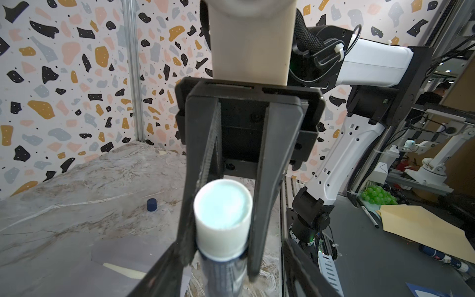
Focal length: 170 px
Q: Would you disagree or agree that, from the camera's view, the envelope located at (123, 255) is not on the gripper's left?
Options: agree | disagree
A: disagree
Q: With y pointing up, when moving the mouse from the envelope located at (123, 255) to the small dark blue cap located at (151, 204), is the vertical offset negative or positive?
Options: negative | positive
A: positive
